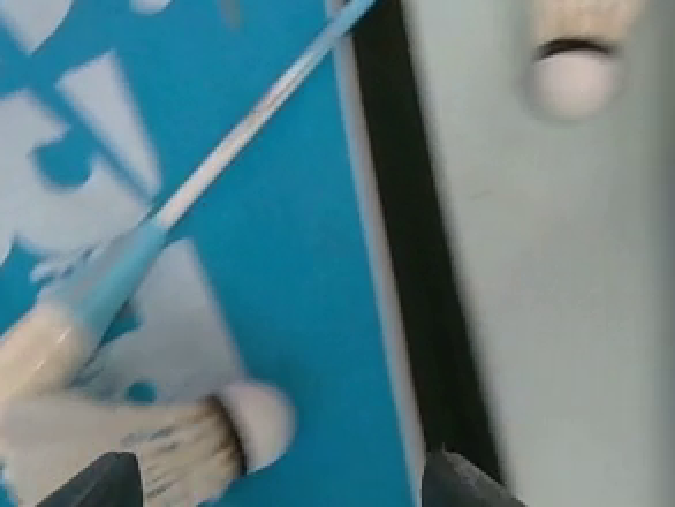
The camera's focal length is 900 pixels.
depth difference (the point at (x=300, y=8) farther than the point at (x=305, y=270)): 5.2 centimeters
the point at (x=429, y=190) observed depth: 32.7 centimeters
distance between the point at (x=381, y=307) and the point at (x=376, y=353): 1.6 centimeters
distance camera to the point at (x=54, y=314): 27.9 centimeters
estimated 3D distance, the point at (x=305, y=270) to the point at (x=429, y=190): 5.6 centimeters
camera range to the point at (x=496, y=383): 29.3 centimeters
